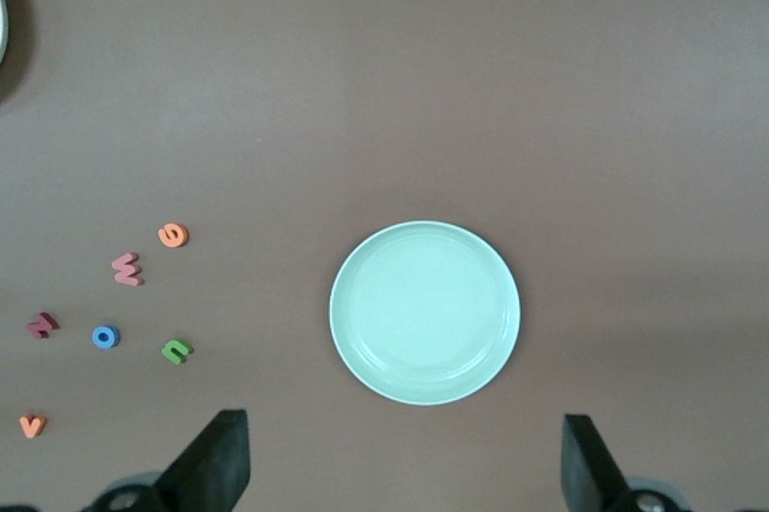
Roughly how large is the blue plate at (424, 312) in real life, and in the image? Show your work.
Real span: about 19.8 cm
Opposite edges: (358, 247), (490, 378)
Apparent span = sqrt((490 - 358)^2 + (378 - 247)^2) = 186 px
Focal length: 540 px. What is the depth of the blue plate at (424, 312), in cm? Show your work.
Distance from the camera = focal length * real span / apparent span = 540 * 19.8 / 186 = 57.5 cm
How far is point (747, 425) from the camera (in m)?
0.59
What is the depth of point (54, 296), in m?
0.58
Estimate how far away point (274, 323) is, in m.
0.58
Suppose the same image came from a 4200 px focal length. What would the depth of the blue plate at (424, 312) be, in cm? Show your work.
Distance from the camera = focal length * real span / apparent span = 4200 * 19.8 / 186 = 447.1 cm
